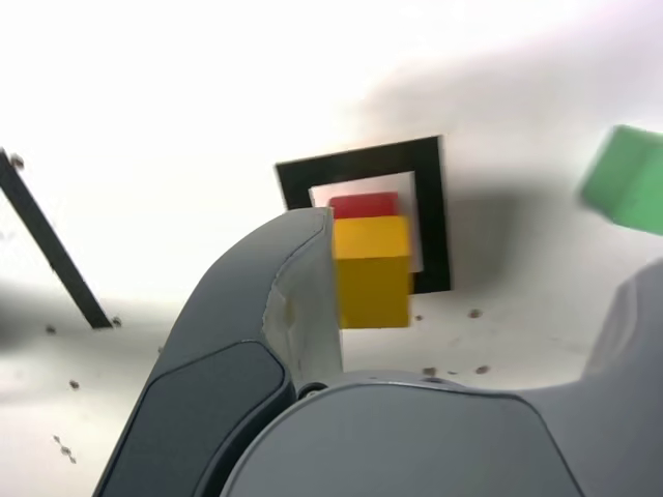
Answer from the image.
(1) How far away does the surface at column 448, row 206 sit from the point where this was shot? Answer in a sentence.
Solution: The depth is 0.244 metres.
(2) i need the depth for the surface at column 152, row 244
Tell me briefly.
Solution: About 0.282 metres from the camera.
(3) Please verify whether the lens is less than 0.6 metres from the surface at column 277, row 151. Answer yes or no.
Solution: yes
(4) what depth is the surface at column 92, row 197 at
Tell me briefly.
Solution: Looks like 0.268 metres.
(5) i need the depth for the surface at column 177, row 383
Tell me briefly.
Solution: Around 0.070 metres.
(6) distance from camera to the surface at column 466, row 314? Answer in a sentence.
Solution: Its depth is about 0.283 metres.
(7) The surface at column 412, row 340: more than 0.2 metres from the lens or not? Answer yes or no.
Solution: yes
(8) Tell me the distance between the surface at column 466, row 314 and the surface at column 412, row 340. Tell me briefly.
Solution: Just about 0.044 metres.
